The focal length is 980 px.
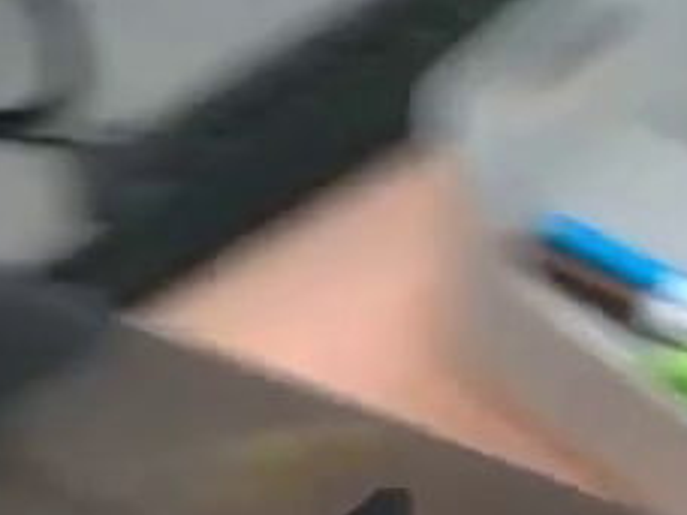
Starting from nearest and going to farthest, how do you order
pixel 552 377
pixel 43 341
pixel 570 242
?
pixel 43 341
pixel 552 377
pixel 570 242

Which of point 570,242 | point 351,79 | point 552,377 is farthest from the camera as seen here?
point 351,79

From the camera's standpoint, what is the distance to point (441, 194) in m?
0.319

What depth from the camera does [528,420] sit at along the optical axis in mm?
271

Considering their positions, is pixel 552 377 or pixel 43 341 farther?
pixel 552 377

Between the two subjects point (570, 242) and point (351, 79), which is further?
point (351, 79)

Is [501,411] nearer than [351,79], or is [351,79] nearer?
[501,411]

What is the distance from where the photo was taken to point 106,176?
313mm

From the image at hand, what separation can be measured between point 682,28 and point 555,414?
131 mm

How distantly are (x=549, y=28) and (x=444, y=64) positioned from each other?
0.317ft

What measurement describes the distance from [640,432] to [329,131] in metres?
0.142

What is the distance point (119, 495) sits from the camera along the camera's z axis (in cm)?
24.9

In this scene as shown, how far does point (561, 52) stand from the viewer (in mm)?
263

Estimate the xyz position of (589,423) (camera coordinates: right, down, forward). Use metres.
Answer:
(0.066, 0.044, 0.254)

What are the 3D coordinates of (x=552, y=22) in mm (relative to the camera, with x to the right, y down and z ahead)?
(54, -60, 250)

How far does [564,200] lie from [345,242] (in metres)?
0.073

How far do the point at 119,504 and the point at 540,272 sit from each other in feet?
0.461

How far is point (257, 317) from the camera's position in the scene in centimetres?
28.5

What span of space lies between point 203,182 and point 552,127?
0.102 meters

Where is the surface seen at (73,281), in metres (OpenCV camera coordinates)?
(-0.071, 0.007, 0.271)

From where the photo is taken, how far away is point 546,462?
26.3 cm

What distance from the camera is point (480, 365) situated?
279 mm

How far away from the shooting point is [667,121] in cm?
33.4
